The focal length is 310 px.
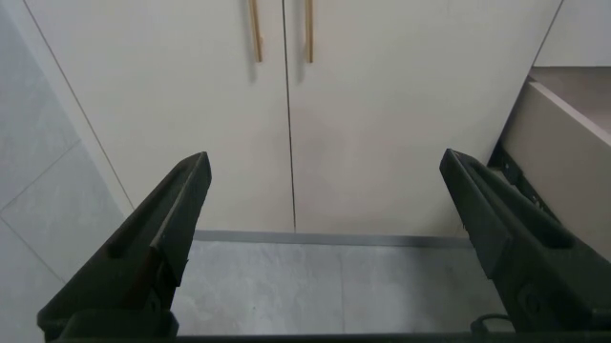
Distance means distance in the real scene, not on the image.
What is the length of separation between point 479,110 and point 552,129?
0.118 m

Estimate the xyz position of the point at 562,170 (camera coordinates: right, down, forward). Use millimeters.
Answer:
(399, -5, 478)

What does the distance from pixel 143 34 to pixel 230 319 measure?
64.1 cm

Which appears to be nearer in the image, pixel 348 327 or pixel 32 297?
pixel 32 297

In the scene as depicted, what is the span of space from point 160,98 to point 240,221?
1.198ft

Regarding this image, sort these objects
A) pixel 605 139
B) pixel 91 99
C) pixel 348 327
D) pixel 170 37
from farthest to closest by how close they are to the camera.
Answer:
pixel 348 327
pixel 91 99
pixel 170 37
pixel 605 139

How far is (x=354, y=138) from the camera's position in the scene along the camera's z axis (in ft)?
2.071

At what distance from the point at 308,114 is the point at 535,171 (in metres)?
0.414

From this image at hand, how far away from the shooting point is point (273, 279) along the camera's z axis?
0.846 metres

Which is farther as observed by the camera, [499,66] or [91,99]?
[91,99]

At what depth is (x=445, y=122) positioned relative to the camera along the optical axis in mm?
597

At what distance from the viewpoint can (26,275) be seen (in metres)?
0.547

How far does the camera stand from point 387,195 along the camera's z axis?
73.5 centimetres

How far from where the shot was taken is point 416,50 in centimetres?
51.1

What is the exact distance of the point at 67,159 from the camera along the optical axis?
2.009ft

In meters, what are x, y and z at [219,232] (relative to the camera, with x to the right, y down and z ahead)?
(-0.243, 0.166, 0.881)

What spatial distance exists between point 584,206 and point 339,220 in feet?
1.582

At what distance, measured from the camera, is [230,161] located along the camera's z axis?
678mm

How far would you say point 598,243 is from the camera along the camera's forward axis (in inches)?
16.66

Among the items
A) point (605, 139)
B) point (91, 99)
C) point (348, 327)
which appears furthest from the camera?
point (348, 327)

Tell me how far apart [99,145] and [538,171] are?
0.844 metres

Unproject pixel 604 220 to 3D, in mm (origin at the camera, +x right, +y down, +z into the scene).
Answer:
(400, 64, 412)

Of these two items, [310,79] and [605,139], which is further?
[310,79]
